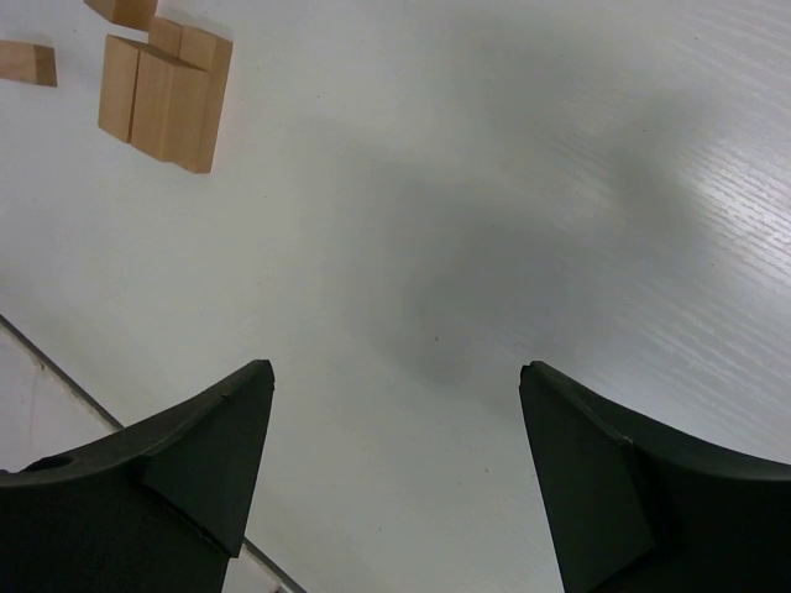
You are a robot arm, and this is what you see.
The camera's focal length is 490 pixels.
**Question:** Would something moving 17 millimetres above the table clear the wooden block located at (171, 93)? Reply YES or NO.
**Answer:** NO

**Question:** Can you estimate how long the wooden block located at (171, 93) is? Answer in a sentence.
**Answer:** The longest measurement of the wooden block located at (171, 93) is around 51 millimetres.

